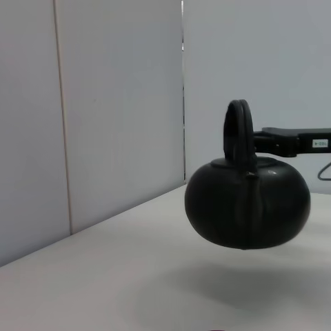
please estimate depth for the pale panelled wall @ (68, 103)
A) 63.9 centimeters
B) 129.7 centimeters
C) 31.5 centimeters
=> A) 63.9 centimeters
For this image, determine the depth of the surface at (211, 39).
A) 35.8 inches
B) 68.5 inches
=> A) 35.8 inches
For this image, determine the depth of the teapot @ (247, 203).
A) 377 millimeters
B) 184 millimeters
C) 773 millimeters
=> A) 377 millimeters
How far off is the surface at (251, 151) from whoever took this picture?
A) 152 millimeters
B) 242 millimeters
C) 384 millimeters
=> C) 384 millimeters
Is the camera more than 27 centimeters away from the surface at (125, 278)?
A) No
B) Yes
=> B) Yes
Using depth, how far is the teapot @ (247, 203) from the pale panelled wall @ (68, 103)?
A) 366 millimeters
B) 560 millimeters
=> A) 366 millimeters
